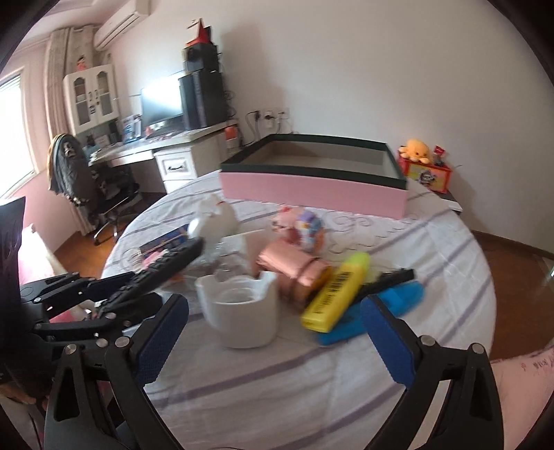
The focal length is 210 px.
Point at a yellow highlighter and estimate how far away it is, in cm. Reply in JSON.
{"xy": [335, 297], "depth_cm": 14.6}
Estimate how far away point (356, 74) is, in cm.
93.0
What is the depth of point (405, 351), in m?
0.061
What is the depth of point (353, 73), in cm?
93.2
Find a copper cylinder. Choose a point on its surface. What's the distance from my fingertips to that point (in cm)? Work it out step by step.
Where the fingertips would meet: at (274, 295), depth ≈ 12.9 cm
Copper cylinder: at (303, 272), depth ≈ 15.5 cm
Forward = object depth - fingertip depth = 15.5 - 12.9 = 2.6 cm
Right of the fingertips ≈ 2.1 cm
Down from the fingertips ≈ -1.0 cm
Straight-line distance = sqrt(forward^2 + right^2 + down^2) = sqrt(2.6^2 + 2.1^2 + (-1.0)^2) = 3.5 cm
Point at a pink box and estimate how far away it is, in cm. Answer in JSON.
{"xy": [337, 174], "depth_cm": 26.0}
